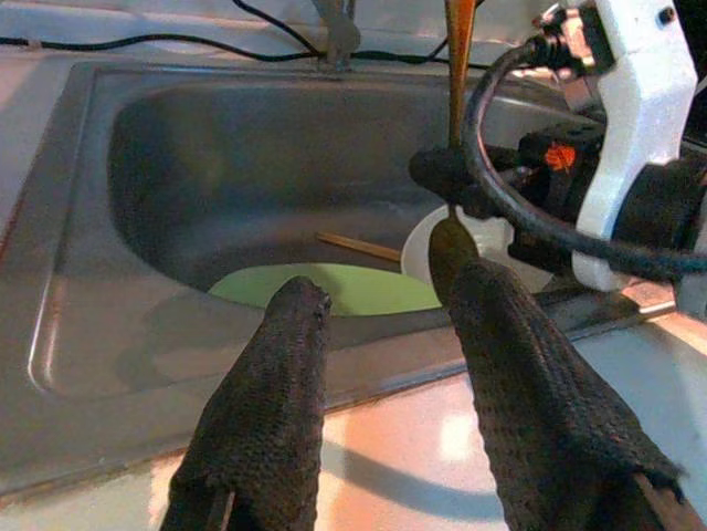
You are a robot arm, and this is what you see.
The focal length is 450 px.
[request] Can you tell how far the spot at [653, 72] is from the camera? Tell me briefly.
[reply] Looks like 15.3 centimetres.
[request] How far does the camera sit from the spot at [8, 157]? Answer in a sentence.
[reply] I'd say 24.2 centimetres.
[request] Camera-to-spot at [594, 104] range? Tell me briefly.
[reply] Approximately 17.3 centimetres.
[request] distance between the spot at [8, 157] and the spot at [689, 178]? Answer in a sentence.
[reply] My estimate is 32.2 centimetres.
